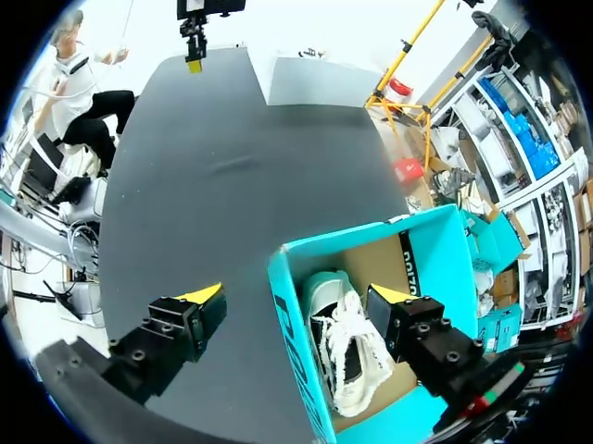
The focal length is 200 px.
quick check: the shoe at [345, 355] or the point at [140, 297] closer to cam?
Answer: the shoe at [345, 355]
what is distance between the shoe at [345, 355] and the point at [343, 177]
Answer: 12.7 inches
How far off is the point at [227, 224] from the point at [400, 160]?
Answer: 56.6 inches
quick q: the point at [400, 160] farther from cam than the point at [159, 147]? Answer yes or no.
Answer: yes
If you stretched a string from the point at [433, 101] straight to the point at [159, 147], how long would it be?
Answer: 82.1 inches
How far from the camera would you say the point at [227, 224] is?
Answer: 12.1 inches
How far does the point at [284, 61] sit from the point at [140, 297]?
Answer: 20.3 inches
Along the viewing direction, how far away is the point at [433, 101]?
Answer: 49.6 inches
